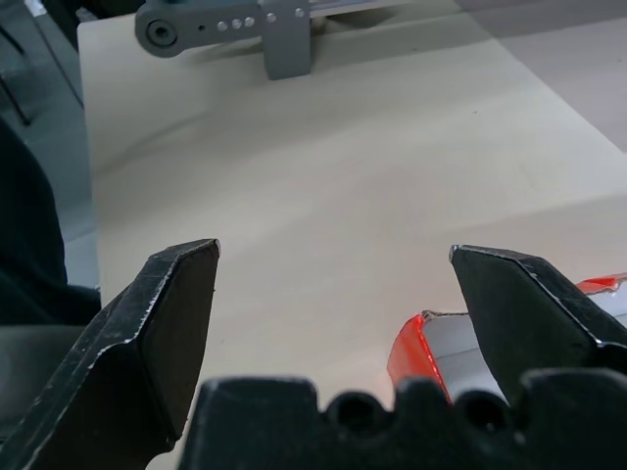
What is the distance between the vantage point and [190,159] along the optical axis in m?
0.302

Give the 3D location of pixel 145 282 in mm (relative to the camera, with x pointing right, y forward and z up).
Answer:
(-30, 70, -9)

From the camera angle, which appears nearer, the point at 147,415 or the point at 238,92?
the point at 147,415

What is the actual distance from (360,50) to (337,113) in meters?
0.094

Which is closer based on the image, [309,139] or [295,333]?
[295,333]

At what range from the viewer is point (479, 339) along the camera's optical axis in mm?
92

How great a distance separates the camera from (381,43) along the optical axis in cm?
38.3

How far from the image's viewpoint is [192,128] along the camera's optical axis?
0.321 m

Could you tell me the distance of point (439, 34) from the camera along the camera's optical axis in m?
0.393

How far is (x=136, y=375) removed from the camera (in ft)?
0.196

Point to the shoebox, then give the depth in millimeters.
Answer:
(421, 353), 148 millimeters

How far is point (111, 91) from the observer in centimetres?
35.1

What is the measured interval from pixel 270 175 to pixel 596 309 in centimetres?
24.5

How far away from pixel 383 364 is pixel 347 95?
0.236 meters

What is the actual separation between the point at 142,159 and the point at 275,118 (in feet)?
0.369

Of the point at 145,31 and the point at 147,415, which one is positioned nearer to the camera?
the point at 147,415

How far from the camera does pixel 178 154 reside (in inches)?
12.02

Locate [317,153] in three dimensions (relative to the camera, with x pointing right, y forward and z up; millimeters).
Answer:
(7, 303, 64)
